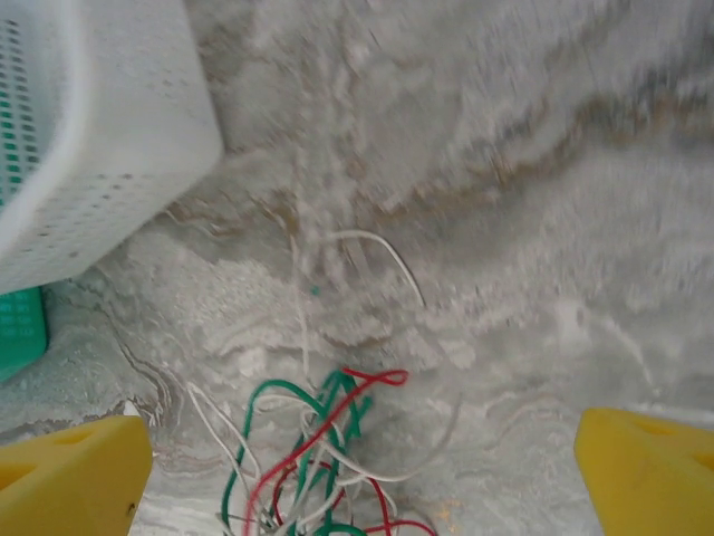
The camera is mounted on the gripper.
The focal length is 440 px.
The way the white basket at (109, 134) must go, vertically in the frame, to land at the teal basket at (23, 329) is down.
On the horizontal axis of the image, the white basket at (109, 134) is positioned relative to the gripper on the left.
toward the teal basket at (23, 329), the camera-relative depth direction for the white basket at (109, 134): farther
